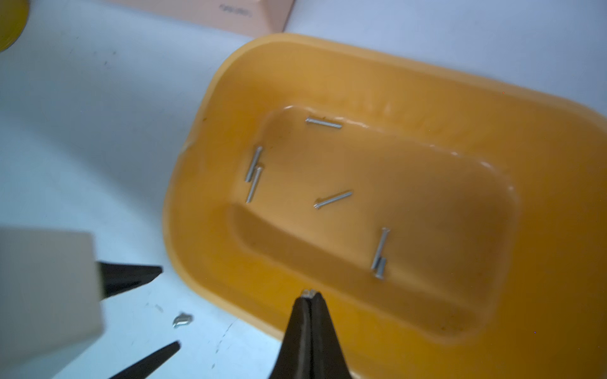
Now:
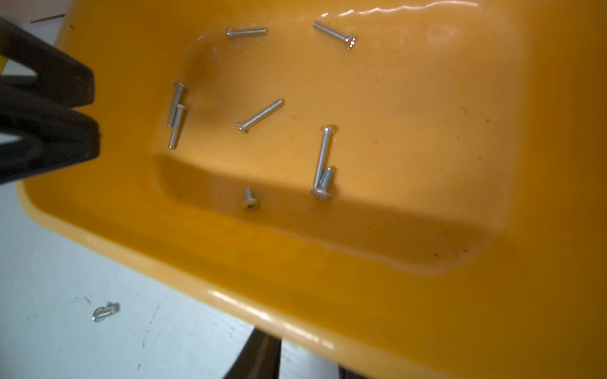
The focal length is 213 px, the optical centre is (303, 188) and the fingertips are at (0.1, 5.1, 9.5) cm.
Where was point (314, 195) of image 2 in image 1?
[372, 276]
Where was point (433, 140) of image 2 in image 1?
[454, 254]
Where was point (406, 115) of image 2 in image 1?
[439, 231]
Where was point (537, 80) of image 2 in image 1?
[522, 240]
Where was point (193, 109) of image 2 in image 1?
[266, 170]
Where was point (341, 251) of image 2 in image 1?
[386, 316]
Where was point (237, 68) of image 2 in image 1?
[311, 149]
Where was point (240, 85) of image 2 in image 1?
[313, 165]
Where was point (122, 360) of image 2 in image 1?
[197, 359]
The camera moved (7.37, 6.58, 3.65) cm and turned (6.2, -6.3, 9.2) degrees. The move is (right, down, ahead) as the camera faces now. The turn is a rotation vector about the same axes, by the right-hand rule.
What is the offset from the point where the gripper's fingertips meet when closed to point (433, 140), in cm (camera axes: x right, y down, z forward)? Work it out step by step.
Match in image 1: (454, 254)
Lens distortion: small, but non-square pixels can throw off triangulation
Estimated depth ≈ 10.7 cm
Right of the camera ≈ 6.5 cm
Down from the camera ≈ -2.2 cm
Offset = (right, down, depth) - fingertips = (6.5, -2.2, 10.7) - (0.1, 5.1, 9.5) = (6.4, -7.3, 1.2) cm
Would the fingertips close on that exact spot? no
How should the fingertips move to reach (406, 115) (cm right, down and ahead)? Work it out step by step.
Match in image 1: (439, 231)
Lens distortion: small, but non-square pixels can throw off triangulation
Estimated depth ≈ 11.3 cm
Right of the camera ≈ 5.5 cm
Down from the camera ≈ -3.6 cm
Offset = (right, down, depth) - fingertips = (5.5, -3.6, 11.3) - (0.1, 5.1, 9.5) = (5.4, -8.7, 1.8) cm
Would the fingertips close on that exact spot? no
